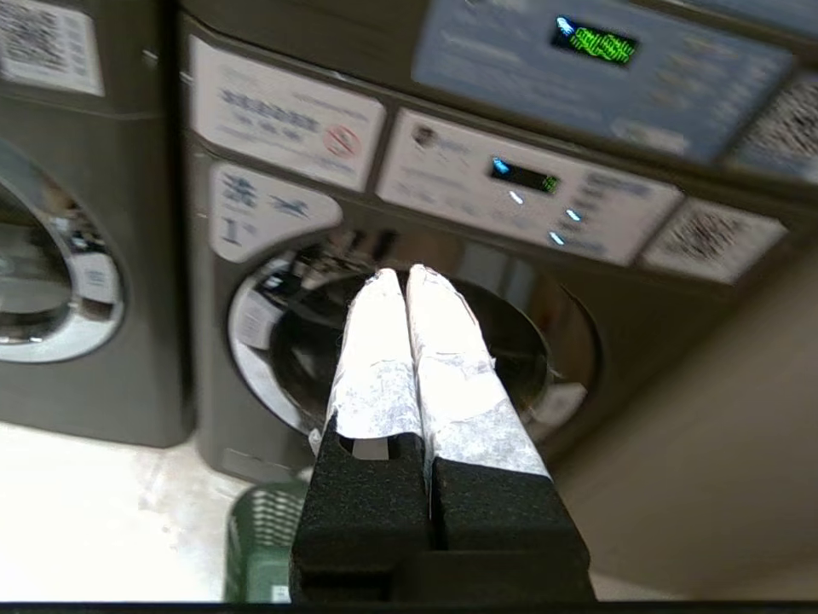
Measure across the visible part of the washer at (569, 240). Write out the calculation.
Physical span ≈ 70.2 cm
Edge pixels: (192, 240), (812, 240)
Apparent span = 812 - 192 = 620 px
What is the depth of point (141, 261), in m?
0.788
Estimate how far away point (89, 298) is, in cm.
84.7
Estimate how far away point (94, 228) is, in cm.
73.8
